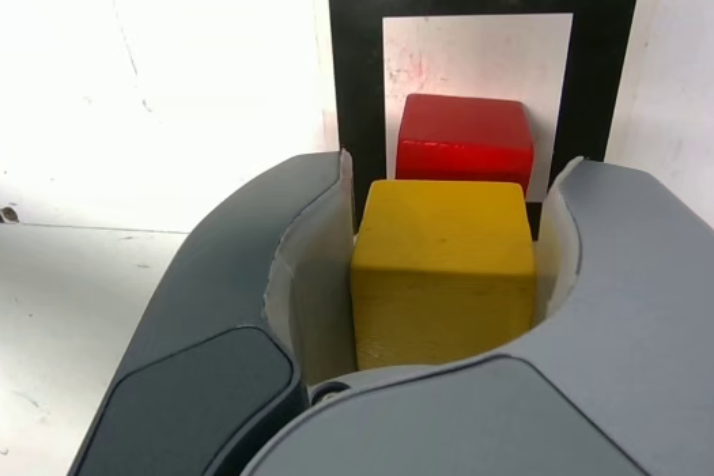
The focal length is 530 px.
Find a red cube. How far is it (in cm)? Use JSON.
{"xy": [463, 139], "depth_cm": 15.8}
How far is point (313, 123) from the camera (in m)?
0.202
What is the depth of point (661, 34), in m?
0.167
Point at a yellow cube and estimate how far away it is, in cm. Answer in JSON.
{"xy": [444, 268], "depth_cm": 11.6}
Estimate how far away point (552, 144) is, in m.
0.191
